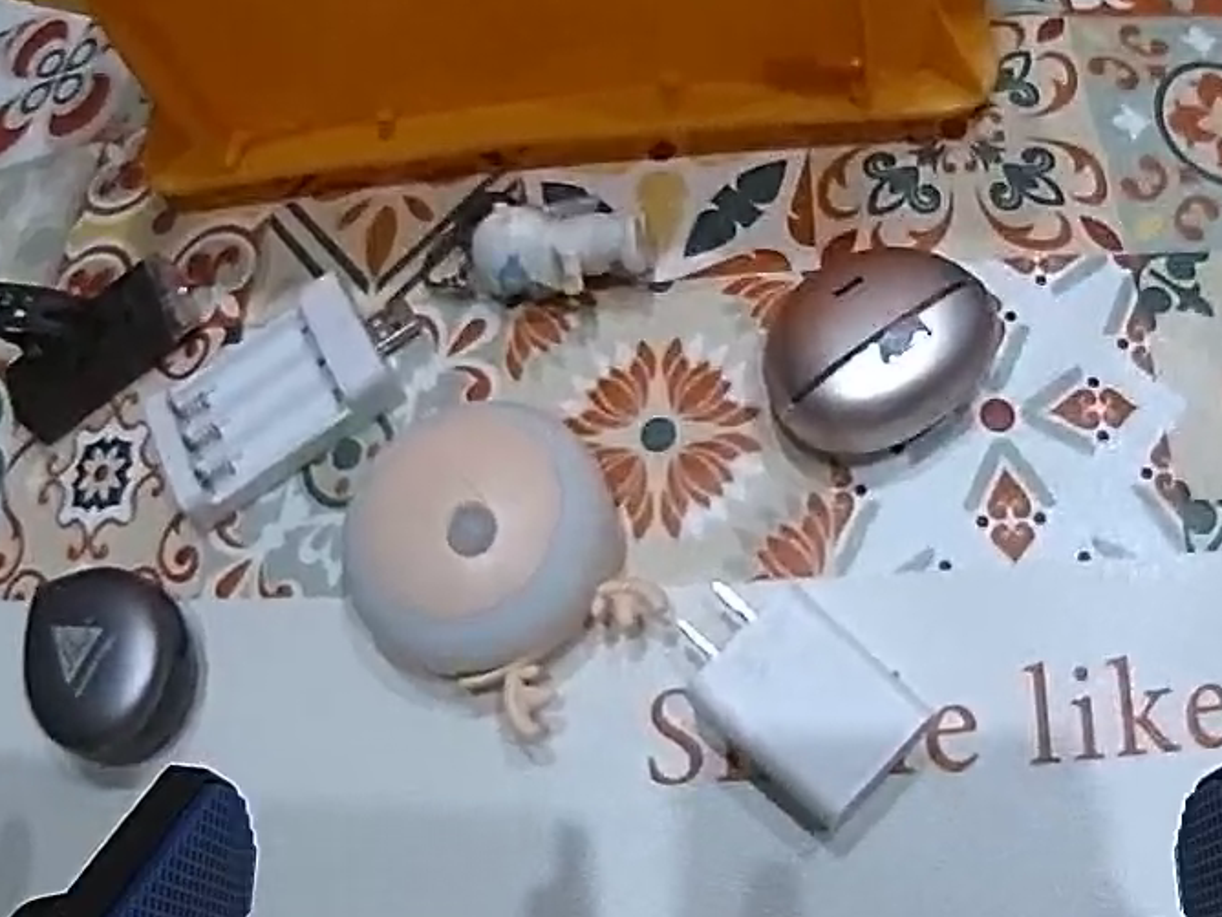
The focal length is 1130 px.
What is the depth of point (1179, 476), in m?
0.28
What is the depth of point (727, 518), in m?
0.29
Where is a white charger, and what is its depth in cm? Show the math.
Position in the image: (793, 687)
Opposite edges: (728, 637), (879, 778)
Apparent size = √((879 − 728)² + (778 − 637)²) = 207 px
Physical size ≈ 4.7 cm
Distance = focal length × physical size ÷ apparent size = 1130 × 4.7 ÷ 207 = 25.7 cm
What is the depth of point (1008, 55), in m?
0.35
